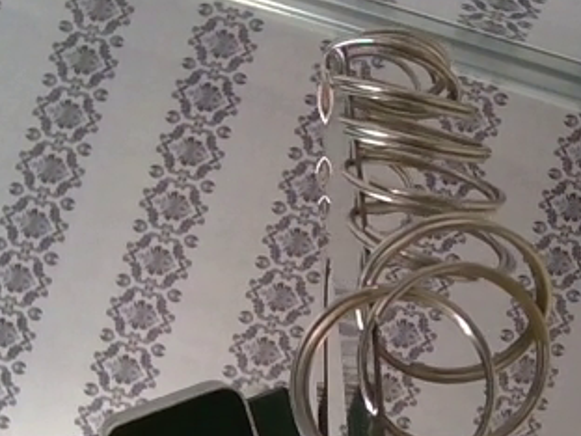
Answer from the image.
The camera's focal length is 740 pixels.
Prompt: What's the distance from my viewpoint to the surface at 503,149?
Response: 76.5 cm

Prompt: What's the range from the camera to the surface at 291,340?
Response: 77.6 cm

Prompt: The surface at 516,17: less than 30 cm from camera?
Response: no

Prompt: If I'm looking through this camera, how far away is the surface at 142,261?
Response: 80.1 cm

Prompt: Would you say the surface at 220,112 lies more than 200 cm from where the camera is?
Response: no

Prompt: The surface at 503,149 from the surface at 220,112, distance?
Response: 30.2 cm

